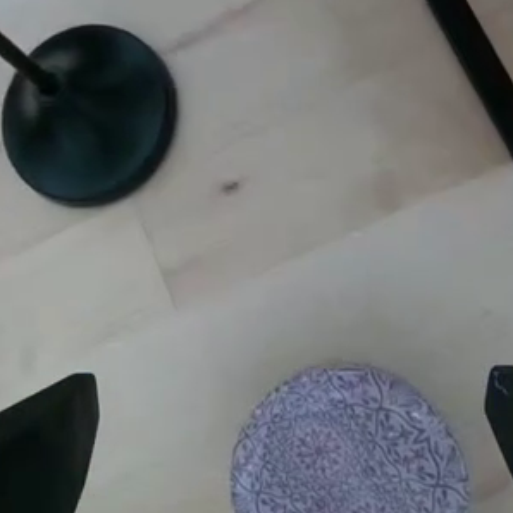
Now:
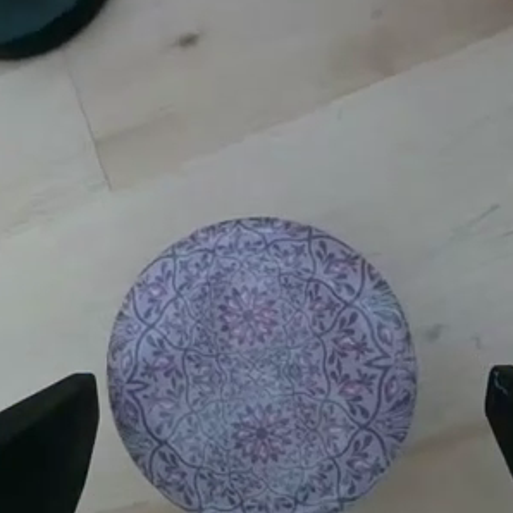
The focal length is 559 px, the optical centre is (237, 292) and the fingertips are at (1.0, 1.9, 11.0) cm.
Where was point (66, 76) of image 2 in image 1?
[137, 218]
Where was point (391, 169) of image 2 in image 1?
[403, 286]
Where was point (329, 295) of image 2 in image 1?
[363, 410]
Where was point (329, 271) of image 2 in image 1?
[354, 394]
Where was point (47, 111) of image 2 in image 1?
[123, 246]
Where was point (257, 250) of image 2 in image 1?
[300, 406]
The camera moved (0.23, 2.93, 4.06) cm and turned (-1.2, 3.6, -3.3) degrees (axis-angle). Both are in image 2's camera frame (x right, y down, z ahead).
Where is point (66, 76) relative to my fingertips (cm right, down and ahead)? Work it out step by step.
Match in image 1: (137, 218)
Lens distortion: small
With the camera's turn undone = (137, 218) rotated by (1.2, -3.6, 3.3) degrees = (105, 198)
Parallax in y = 198 − 76 = 122 px
Pixels from centre = 198 − 292 = -94 px
Depth = (focal length × move down − pixels from centre × move ahead) / parallax = (559 × 2.93 − (-94) × 4.06) / 122 = (1637.87 − (-381.64)) / 122 = 2019.51 / 122 = 16.6 cm
Right of the camera = (x − centre x) × depth / focal length = (66 − 237) × 16.6 / 559 = -5.1 cm
Down from the camera = (y − centre y) × depth / focal length = (76 − 292) × 16.6 / 559 = -6.4 cm
Offset = (right, down, depth) − fingertips = (-5.1, -6.4, 16.6) − (1.0, 1.9, 11.0) = (-6.1, -8.3, 5.6) cm
Between the fingers? no
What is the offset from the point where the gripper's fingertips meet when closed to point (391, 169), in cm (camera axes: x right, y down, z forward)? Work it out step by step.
Match in image 1: (403, 286)
Lens distortion: small
With the camera's turn undone = (403, 286) rotated by (1.2, -3.6, 3.3) degrees = (366, 283)
Parallax in y = 283 − 169 = 114 px
Pixels from centre = 283 − 292 = -9 px
Depth = (focal length × move down − pixels from centre × move ahead) / parallax = (559 × 2.93 − (-9) × 4.06) / 114 = (1637.87 − (-36.54)) / 114 = 1674.41 / 114 = 14.7 cm
Right of the camera = (x − centre x) × depth / focal length = (391 − 237) × 14.7 / 559 = 4.0 cm
Down from the camera = (y − centre y) × depth / focal length = (169 − 292) × 14.7 / 559 = -3.2 cm
Offset = (right, down, depth) − fingertips = (4.0, -3.2, 14.7) − (1.0, 1.9, 11.0) = (3.0, -5.1, 3.7) cm
Between the fingers? no
